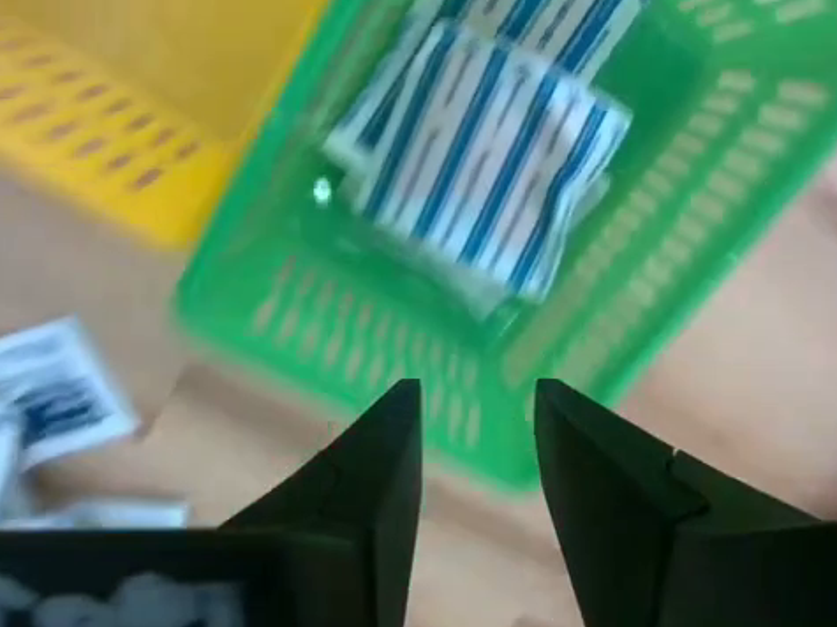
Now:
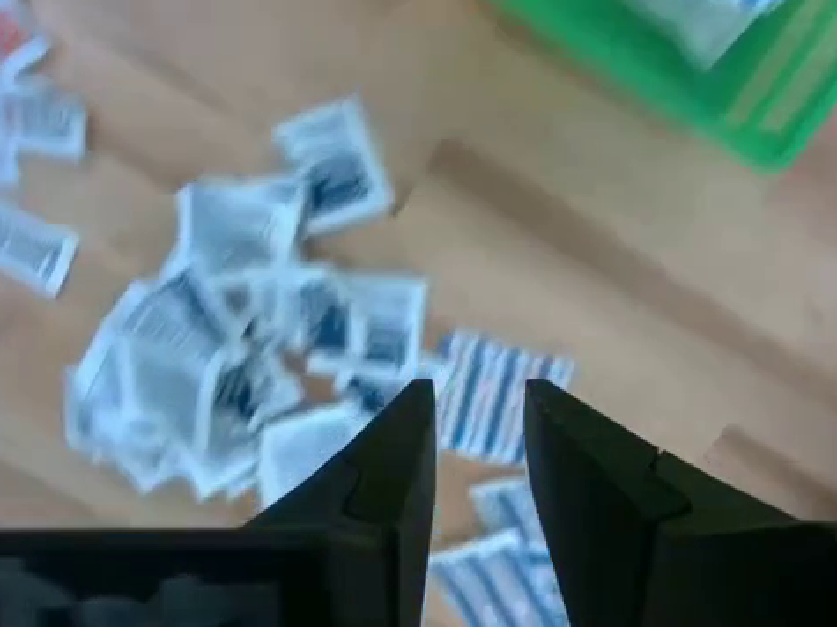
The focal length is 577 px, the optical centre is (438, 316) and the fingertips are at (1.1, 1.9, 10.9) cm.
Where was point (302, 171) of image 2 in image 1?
[11, 396]
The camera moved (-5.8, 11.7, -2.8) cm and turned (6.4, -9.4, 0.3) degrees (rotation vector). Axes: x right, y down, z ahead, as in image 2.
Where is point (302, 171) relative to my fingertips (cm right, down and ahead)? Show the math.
In image 1: (11, 396)
Lens distortion: small
Corrected for the turn = (11, 396) rotated by (-6.4, 9.4, -0.3) degrees = (136, 454)
Shift in y = 454 - 171 = 283 px
Pixels from centre = 454 - 316 = 138 px
Depth = (focal length * move down - pixels from centre * move ahead) / shift = (577 * 11.7 - 138 * (-2.8)) / 283 = (6750.9 - (-386.4)) / 283 = 7137.3 / 283 = 25.2 cm
Right of the camera = (x - centre x) * depth / focal length = (302 - 438) * 25.2 / 577 = -5.9 cm
Down from the camera = (y - centre y) * depth / focal length = (171 - 316) * 25.2 / 577 = -6.3 cm
From the fingertips = (right, down, depth) - fingertips = (-5.9, -6.3, 25.2) - (1.1, 1.9, 10.9) = (-7.0, -8.2, 14.3) cm
Between the fingers? no
